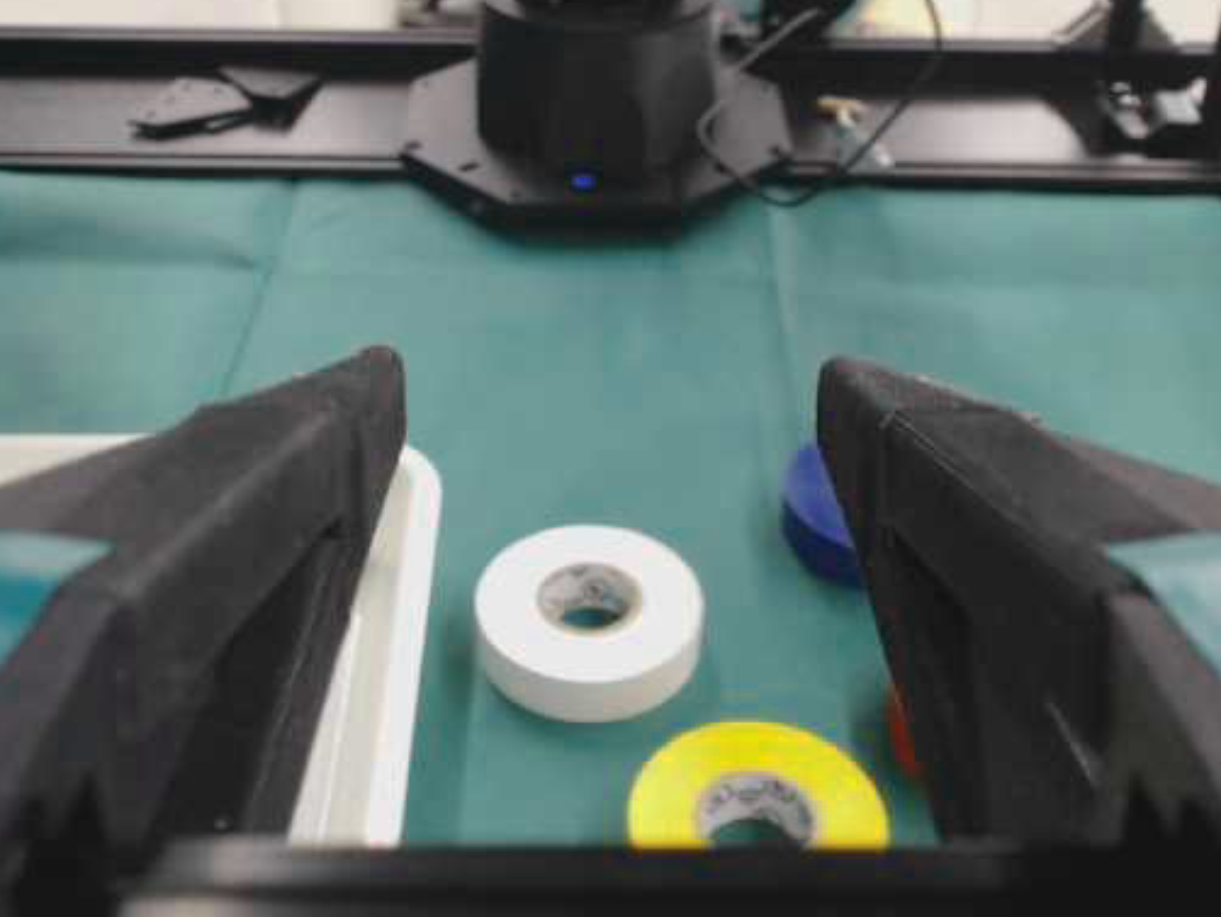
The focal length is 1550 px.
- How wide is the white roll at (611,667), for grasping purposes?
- 74 mm
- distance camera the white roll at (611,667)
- 498 mm
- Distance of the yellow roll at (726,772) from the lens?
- 464 mm
